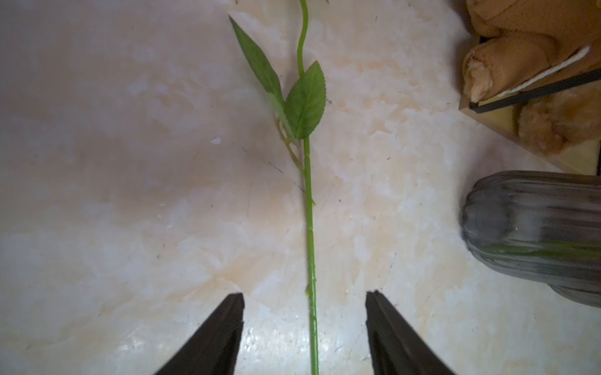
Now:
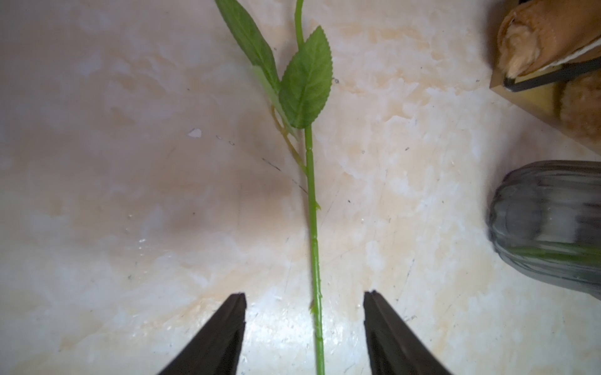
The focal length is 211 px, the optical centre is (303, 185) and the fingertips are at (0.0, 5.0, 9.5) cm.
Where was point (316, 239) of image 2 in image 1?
[312, 231]
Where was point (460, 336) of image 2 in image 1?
[439, 325]
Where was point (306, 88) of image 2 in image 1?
[305, 108]
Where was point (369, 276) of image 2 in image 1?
[357, 266]
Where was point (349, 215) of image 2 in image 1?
[339, 212]
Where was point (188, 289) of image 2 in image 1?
[205, 268]
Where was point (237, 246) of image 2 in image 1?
[245, 234]
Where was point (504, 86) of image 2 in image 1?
[469, 108]
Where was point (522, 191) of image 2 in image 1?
[490, 196]
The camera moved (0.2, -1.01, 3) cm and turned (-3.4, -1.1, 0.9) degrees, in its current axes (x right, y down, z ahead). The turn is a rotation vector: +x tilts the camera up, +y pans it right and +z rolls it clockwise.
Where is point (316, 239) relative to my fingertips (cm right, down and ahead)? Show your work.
Same point in image 1: (312, 231)
Lens distortion: small
With the camera's turn undone = (312, 231) rotated by (3.4, 1.1, -0.9) degrees = (317, 218)
Disparity in y = 218 - 239 = -21 px
Pixels from centre = 218 - 185 = 33 px
Depth = (focal length * move down - pixels from centre * move ahead) / disparity = (211 * (-1.01) - 33 * 3) / (-21) = (-213.11 - 99) / (-21) = -312.11 / (-21) = 14.9 cm
Right of the camera ≈ 0.9 cm
Down from the camera ≈ 3.6 cm
From the fingertips = (right, down, depth) - fingertips = (0.9, 3.6, 14.9) - (0.0, 5.0, 9.5) = (0.9, -1.4, 5.4) cm
Between the fingers? no
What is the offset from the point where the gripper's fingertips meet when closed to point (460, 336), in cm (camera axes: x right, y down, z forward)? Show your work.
Same point in image 1: (439, 325)
Lens distortion: small
With the camera's turn undone = (439, 325) rotated by (3.4, 1.1, -0.9) degrees = (442, 307)
Disparity in y = 307 - 336 = -29 px
Pixels from centre = 307 - 185 = 122 px
Depth = (focal length * move down - pixels from centre * move ahead) / disparity = (211 * (-1.01) - 122 * 3) / (-29) = (-213.11 - 366) / (-29) = -579.11 / (-29) = 20.0 cm
Right of the camera ≈ 14.9 cm
Down from the camera ≈ 13.5 cm
From the fingertips = (right, down, depth) - fingertips = (14.9, 13.5, 20.0) - (0.0, 5.0, 9.5) = (14.9, 8.5, 10.5) cm
Between the fingers? no
